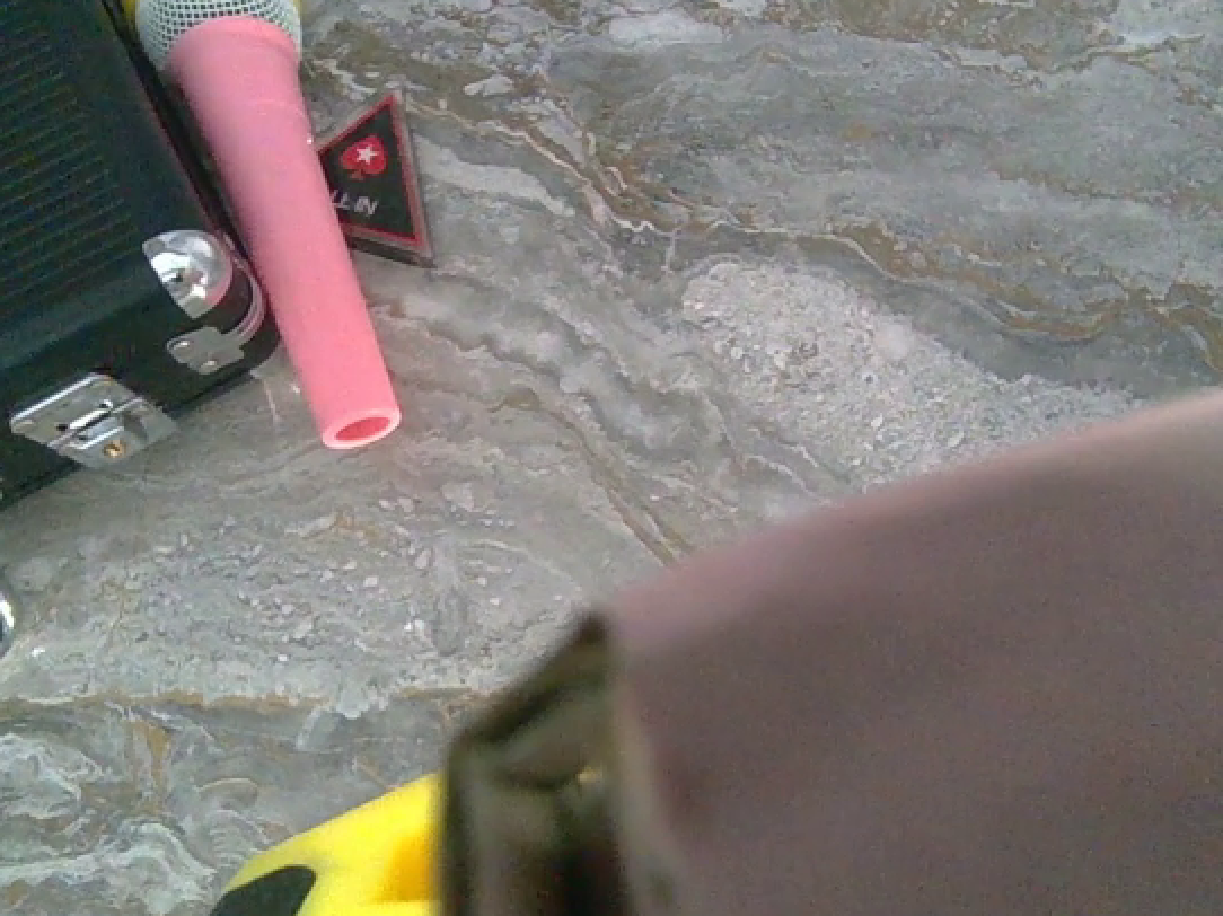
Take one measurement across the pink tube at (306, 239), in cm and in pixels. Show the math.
Real size ~ 13.4 cm
Endpoints: (215, 19), (387, 434)
Size in pixels = sqrt((387 - 215)**2 + (434 - 19)**2) = 449 px
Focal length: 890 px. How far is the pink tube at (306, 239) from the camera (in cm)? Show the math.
Distance = focal length * real size / size in pixels = 890 * 13.4 / 449 = 26.6 cm
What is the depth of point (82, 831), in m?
0.23
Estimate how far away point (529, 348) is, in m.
0.27
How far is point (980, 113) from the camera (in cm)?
29.0
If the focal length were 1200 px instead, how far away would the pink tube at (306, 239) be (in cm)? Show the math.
Distance = focal length * real size / size in pixels = 1200 * 13.4 / 449 = 35.8 cm
